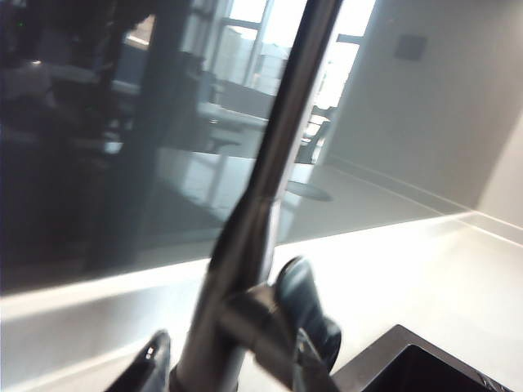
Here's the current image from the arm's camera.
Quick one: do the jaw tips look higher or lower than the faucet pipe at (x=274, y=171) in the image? The jaw tips are lower in the image.
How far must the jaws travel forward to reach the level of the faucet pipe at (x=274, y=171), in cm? 13.8 cm or so.
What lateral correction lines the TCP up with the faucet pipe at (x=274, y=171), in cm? From here, 1.1 cm right.
